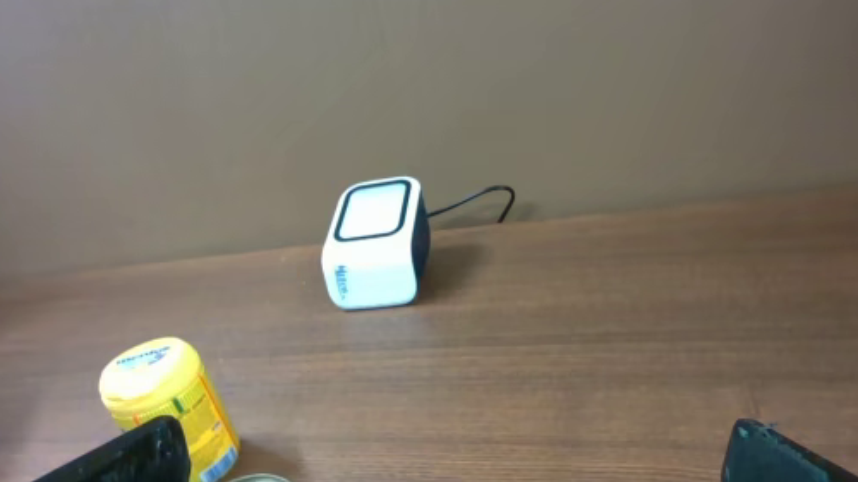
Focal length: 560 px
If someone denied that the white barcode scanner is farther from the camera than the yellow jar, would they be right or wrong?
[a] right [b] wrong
b
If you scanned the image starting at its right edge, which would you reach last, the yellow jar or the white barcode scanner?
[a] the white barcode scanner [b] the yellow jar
b
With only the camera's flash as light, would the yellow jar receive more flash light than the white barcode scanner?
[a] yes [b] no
a
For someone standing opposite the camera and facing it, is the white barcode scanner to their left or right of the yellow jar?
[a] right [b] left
b
